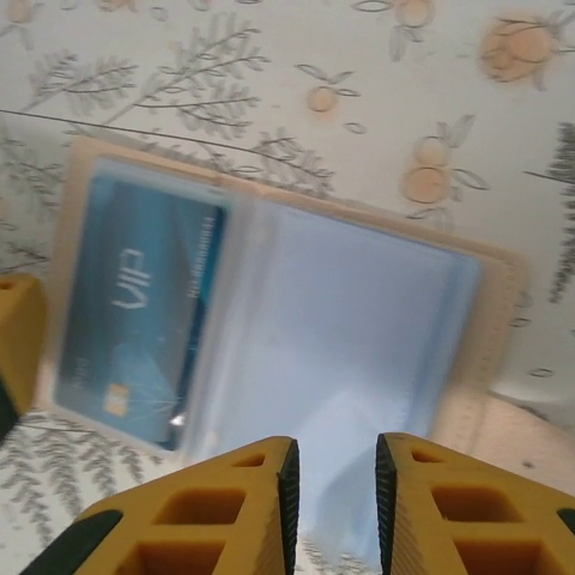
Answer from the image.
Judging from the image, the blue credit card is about 3.6 inches long.
